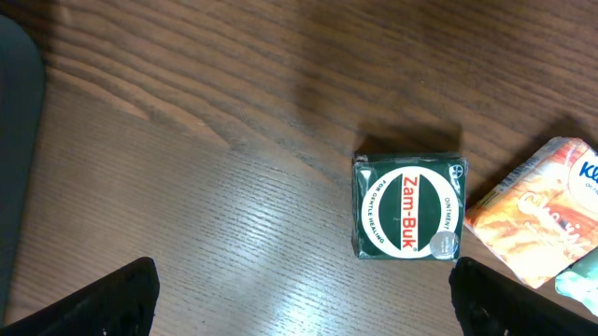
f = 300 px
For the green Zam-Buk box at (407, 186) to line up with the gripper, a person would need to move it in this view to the left.
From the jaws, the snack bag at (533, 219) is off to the right as seen in the photo.
